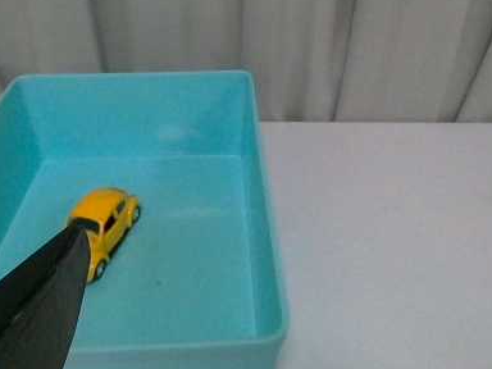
Is the beetle at (104,222) leftwards compared to the claw?
[A] No
[B] Yes
Answer:
[B]
wrist cam: the teal bin at (269,231) above or below the jaws' center line, how far
[A] 5.5 inches down
[B] 5.5 inches up
Answer:
[A]
